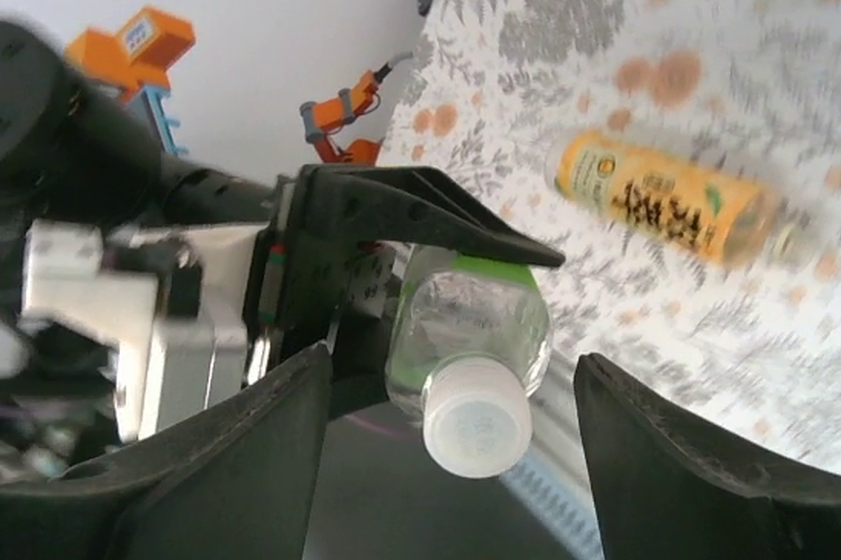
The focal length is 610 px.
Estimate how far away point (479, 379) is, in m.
0.178
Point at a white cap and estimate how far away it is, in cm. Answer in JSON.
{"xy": [478, 410], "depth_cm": 17.3}
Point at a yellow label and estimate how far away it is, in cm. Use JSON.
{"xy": [686, 203], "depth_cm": 40.9}
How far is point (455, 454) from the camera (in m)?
0.177
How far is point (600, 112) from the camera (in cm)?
54.3
